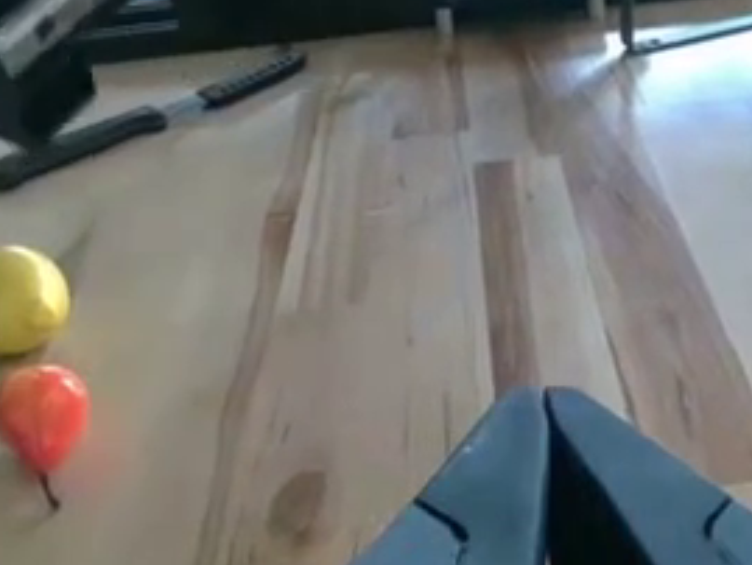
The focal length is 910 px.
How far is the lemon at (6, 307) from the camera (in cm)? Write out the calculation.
Physical size ≈ 4.2 cm
Opposite edges: (6, 247), (6, 353)
Size in the image = 353 - 247 = 106 px
Depth = focal length × physical size / size in the image = 910 × 4.2 / 106 = 36.1 cm
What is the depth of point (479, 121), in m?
0.512
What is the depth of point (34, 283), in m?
0.357
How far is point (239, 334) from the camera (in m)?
0.368
